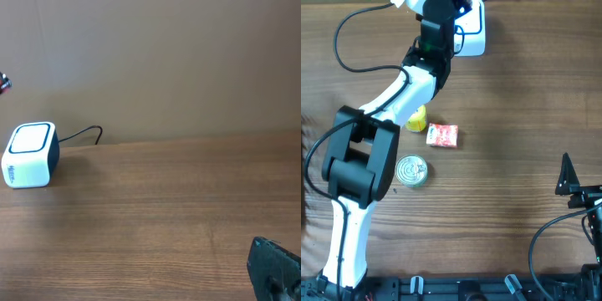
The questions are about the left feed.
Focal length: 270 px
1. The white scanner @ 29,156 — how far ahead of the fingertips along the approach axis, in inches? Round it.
~14 inches.
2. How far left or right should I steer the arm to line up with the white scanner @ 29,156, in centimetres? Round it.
16 centimetres left.
